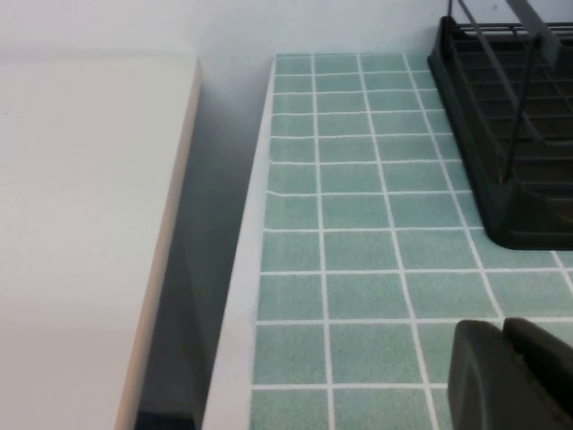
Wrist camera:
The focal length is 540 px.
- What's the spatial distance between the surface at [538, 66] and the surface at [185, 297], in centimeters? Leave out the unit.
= 57.9
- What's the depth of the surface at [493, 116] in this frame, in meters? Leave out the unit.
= 0.456
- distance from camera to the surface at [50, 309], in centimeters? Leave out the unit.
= 34.4
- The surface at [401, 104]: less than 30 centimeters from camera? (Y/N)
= N.
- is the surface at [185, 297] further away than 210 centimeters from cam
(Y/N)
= N.
